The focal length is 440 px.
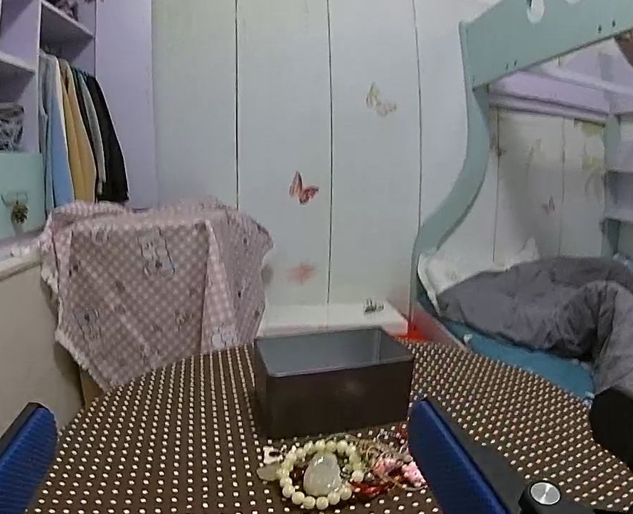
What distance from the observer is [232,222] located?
4.581ft

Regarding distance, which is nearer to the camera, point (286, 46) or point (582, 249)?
point (286, 46)

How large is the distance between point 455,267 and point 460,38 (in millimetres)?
1010

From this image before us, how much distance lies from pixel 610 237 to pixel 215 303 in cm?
199.9

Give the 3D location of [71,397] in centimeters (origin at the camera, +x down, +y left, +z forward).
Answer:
(40.2, 68.5, 107.0)

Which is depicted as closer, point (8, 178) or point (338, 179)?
point (8, 178)

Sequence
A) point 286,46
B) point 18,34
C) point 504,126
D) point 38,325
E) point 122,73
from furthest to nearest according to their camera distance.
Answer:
point 504,126 > point 286,46 > point 122,73 > point 18,34 > point 38,325

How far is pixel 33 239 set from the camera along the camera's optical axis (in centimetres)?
103.3

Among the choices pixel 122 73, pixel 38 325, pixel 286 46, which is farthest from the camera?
pixel 286 46

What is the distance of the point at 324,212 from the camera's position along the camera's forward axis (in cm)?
181.1

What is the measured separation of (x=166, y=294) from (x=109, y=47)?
1.145 meters

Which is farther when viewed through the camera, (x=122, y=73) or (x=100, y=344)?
(x=122, y=73)

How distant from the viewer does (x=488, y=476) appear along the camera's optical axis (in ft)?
0.259

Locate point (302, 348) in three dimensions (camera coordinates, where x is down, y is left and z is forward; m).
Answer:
(0.088, 0.012, 0.421)

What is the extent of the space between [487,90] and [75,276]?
174.9 centimetres

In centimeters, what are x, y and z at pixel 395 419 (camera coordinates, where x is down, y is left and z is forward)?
(15.2, -8.0, 39.7)

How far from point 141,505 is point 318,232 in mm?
1592

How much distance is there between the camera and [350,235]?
1838 mm

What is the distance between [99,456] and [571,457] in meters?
0.417

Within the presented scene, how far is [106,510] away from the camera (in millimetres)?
248

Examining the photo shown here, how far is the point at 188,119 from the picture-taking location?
5.520ft

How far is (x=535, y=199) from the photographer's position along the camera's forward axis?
6.162 feet

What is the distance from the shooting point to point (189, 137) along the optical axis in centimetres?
169.6
